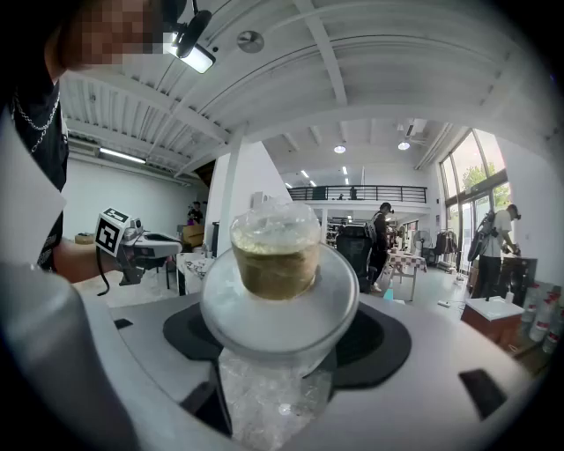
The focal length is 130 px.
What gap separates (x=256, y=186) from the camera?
3530 mm

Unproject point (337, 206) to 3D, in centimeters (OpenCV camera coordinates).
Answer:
(282.1, -95.5, 670.8)

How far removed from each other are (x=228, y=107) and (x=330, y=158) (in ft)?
23.257

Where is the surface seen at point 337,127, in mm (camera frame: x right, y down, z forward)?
(2666, -4860, 5509)

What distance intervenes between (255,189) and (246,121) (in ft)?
6.219

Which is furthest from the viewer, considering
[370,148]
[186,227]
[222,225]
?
[370,148]

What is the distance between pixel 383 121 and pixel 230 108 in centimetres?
629.9

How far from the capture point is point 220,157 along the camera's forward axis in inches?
97.45

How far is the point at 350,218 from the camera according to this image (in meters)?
7.218

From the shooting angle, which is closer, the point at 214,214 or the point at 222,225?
the point at 222,225

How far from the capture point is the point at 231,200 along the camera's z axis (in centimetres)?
176.3

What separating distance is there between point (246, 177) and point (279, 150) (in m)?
6.968

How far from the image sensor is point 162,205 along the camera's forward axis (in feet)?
11.484

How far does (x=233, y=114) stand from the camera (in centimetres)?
161.4

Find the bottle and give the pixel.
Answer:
(278,291)

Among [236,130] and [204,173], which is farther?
[204,173]

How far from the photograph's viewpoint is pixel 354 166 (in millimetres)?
6962

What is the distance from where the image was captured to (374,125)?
14.524 ft
